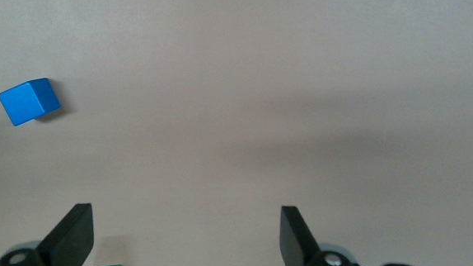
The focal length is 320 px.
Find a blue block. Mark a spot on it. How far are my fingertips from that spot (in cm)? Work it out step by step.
Where the fingertips would meet: at (190, 213), depth ≈ 16.4 cm
Blue block: at (32, 99), depth ≈ 43.0 cm
Ahead = object depth − fingertip depth = 43.0 − 16.4 = 26.6 cm
Right of the fingertips ≈ -23.2 cm
Down from the fingertips ≈ -5.6 cm
Total distance = √(ahead² + right² + down²) = √(26.6² + (-23.2)² + (-5.6)²) = 35.7 cm
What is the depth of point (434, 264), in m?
0.53
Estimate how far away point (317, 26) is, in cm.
47.2
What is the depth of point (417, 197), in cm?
51.4
